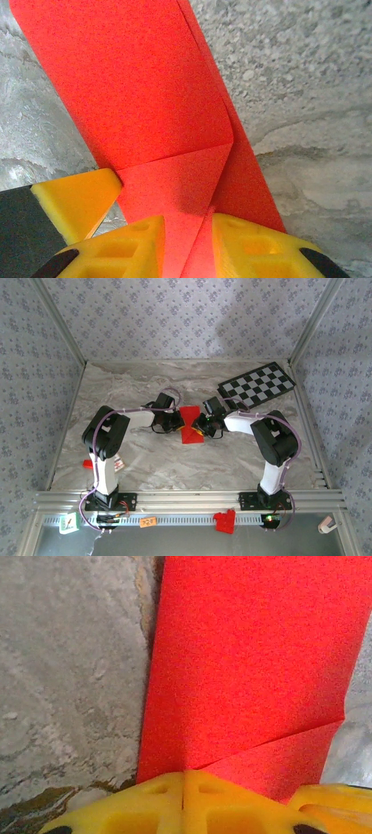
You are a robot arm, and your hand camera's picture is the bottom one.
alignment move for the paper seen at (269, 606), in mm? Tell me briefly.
Shift it 23 millimeters to the right and 45 millimeters up.
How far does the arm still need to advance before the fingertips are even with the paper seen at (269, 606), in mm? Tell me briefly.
About 20 millimeters along the axis.
